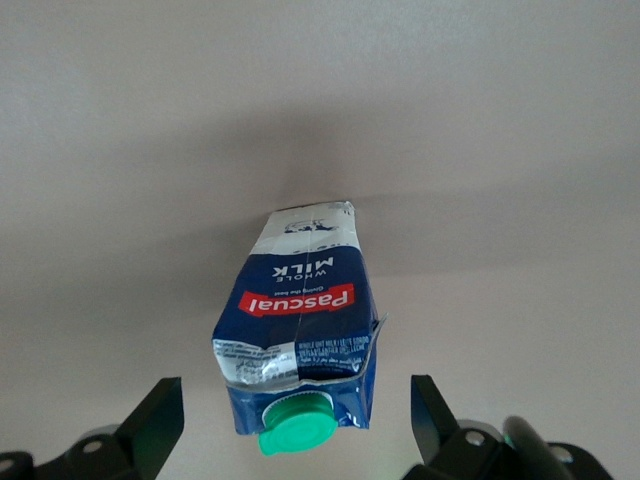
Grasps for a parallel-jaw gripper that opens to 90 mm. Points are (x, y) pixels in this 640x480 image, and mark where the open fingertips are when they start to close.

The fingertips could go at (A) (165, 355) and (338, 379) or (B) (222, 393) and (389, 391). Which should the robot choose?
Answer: B

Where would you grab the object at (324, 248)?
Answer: [[204, 333], [382, 360]]

